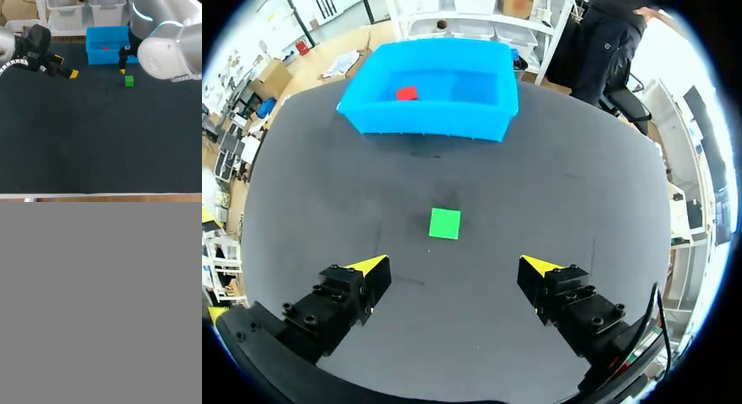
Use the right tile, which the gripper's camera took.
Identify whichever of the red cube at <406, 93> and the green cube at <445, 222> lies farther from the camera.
For the red cube at <406, 93> versus the green cube at <445, 222>, the deeper object is the red cube.
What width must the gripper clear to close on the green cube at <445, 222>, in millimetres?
The width across the green cube at <445, 222> works out to 30 mm.
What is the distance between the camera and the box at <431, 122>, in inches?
The box at <431, 122> appears at a camera distance of 8.0 in.
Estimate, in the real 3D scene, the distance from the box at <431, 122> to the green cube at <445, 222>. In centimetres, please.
The distance from the box at <431, 122> to the green cube at <445, 222> is 12.2 cm.
